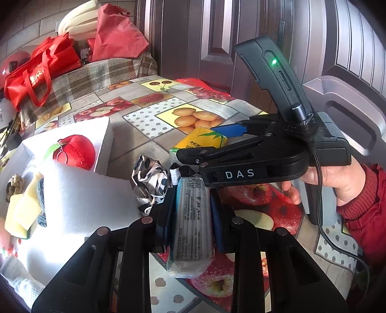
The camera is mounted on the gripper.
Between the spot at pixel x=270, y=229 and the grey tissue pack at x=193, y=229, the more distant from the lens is the spot at pixel x=270, y=229.
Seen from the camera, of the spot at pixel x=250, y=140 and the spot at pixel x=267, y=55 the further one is the spot at pixel x=250, y=140.
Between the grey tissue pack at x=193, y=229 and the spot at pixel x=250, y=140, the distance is nine centimetres.
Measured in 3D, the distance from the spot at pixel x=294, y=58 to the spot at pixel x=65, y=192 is sixty-three centimetres.
